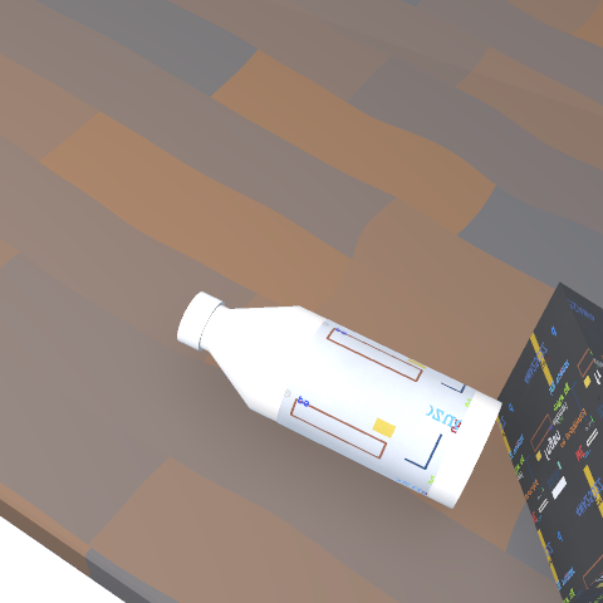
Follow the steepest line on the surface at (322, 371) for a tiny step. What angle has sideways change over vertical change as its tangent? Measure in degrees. 66
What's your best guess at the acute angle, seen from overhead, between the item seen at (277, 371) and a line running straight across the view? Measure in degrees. 26
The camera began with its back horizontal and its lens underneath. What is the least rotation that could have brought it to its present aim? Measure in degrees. 36
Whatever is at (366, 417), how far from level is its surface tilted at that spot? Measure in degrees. 45
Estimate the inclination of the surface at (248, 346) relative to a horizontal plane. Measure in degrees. 42
